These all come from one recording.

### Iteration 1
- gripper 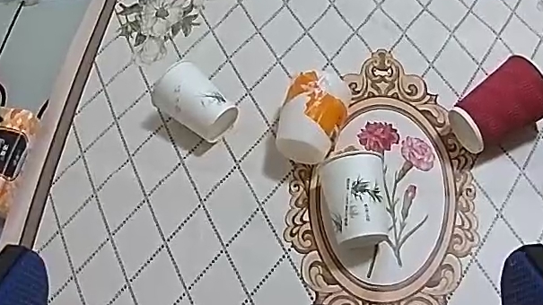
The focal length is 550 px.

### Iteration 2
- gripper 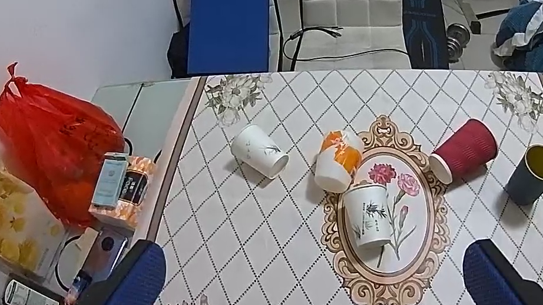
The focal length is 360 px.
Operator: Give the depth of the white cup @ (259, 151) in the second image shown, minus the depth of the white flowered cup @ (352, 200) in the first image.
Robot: 8.2 centimetres.
